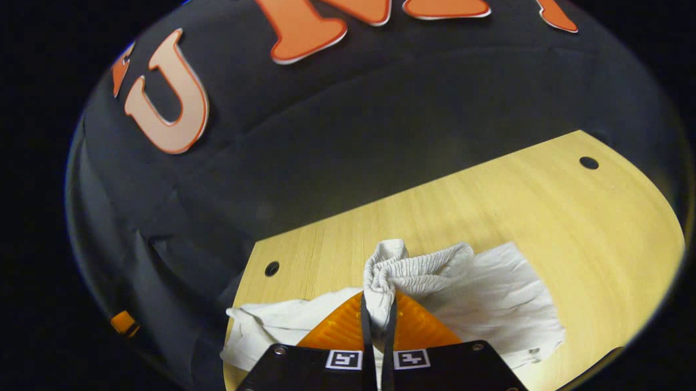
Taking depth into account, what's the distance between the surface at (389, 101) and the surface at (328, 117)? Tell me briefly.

Around 4.9 inches, point to point.

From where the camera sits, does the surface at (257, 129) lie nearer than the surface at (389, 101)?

no

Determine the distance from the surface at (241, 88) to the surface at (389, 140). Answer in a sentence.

It's about 13.9 inches.

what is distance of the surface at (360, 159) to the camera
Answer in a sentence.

The camera is 17.2 inches from the surface at (360, 159).

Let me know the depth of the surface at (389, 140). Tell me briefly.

Roughly 15.9 inches from the viewpoint.

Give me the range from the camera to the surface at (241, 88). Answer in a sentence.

I'd estimate 14.3 inches.

